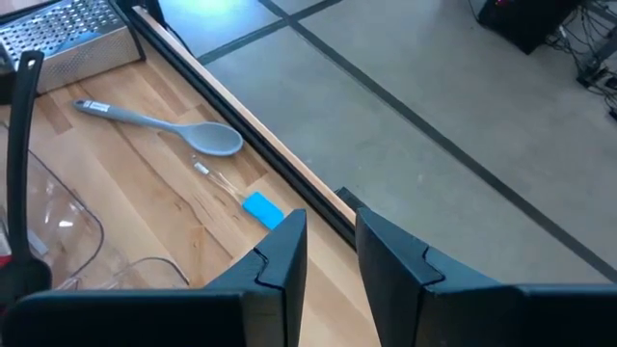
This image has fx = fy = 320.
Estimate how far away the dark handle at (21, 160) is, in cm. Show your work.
Physical span ≈ 23.9 cm
Opposite edges: (15, 260), (29, 51)
Apparent span = √((29 − 15)² + (260 − 51)²) = 209 px
Depth = focal length × physical span / apparent span = 320 × 23.9 / 209 = 36.6 cm
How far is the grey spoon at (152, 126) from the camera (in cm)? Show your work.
Physical span ≈ 25.2 cm
Opposite edges: (87, 113), (242, 144)
Apparent span = √((242 − 87)² + (144 − 113)²) = 158 px
Depth = focal length × physical span / apparent span = 320 × 25.2 / 158 = 51.0 cm
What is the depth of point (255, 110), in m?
1.592
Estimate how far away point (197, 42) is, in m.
1.793
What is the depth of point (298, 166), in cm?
47.8
